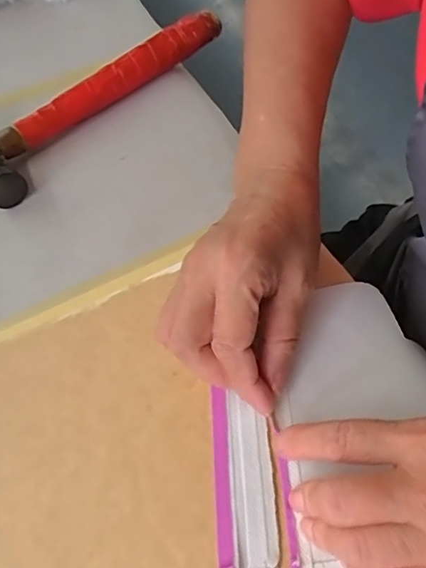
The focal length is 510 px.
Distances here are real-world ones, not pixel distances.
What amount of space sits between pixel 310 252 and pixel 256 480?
12.6 cm

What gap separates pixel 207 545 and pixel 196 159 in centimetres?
26.8

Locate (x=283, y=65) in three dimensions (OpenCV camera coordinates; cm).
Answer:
(4.7, -13.8, 32.4)

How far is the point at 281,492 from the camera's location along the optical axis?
262 mm

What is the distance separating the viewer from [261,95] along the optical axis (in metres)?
0.322

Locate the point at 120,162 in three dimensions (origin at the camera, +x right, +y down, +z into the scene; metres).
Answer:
(-0.067, -0.093, 0.405)

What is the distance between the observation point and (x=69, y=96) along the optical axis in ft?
1.369

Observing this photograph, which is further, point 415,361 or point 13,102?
point 13,102

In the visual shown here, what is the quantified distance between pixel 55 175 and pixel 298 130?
0.191 m

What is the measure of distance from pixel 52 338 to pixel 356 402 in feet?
0.620

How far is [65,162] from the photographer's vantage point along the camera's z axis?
410 millimetres

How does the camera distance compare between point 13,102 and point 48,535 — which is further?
point 13,102

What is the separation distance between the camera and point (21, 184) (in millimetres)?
383

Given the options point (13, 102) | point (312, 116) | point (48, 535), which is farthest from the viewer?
point (13, 102)

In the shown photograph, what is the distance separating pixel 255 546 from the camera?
0.248 meters

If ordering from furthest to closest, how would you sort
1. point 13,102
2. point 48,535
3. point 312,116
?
point 13,102 → point 312,116 → point 48,535

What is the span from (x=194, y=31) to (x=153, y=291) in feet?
0.815

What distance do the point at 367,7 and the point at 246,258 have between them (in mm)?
201

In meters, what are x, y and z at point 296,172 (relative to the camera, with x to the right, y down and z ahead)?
(0.052, -0.066, 0.304)

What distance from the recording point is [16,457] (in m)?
0.295

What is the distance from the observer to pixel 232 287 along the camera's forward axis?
10.00 inches

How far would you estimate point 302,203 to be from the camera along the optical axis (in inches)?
11.52

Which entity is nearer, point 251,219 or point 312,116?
point 251,219
